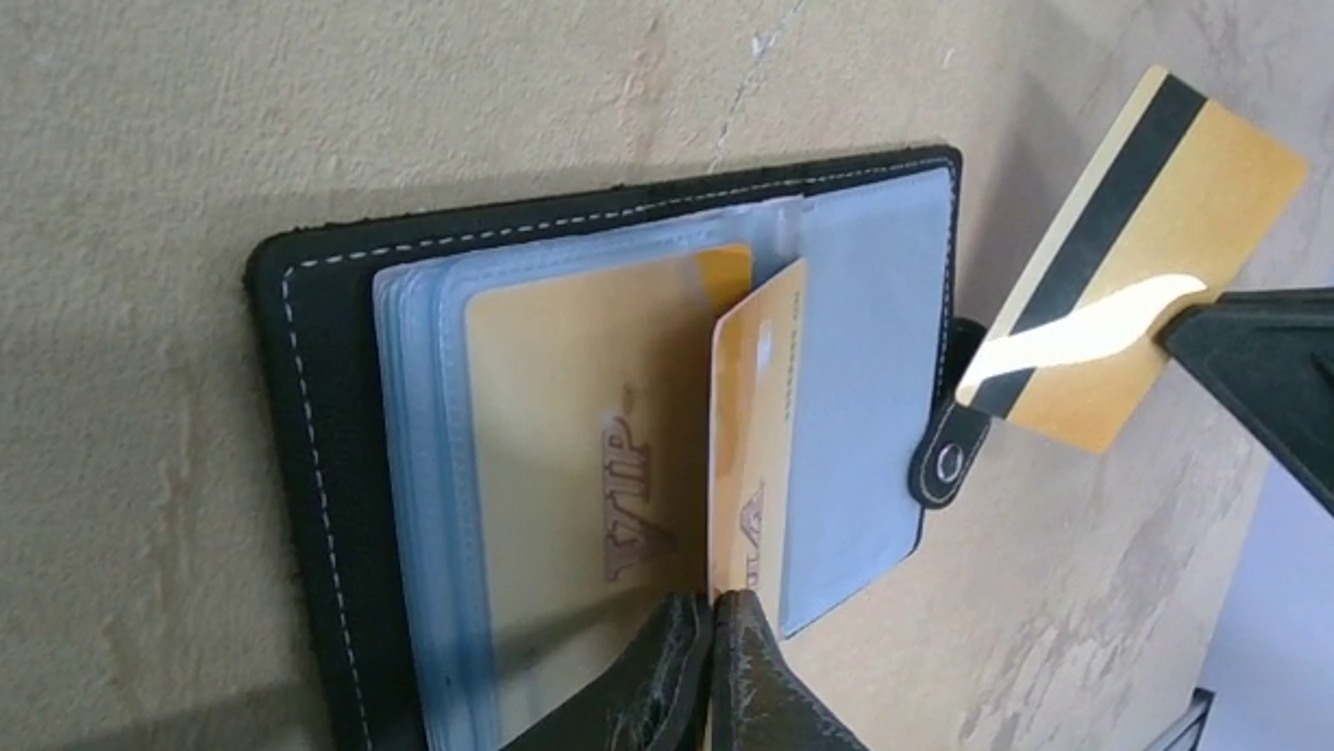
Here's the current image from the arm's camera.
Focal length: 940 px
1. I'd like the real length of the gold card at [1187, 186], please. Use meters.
0.084 m
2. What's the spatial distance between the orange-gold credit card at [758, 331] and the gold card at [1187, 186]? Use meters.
0.121 m
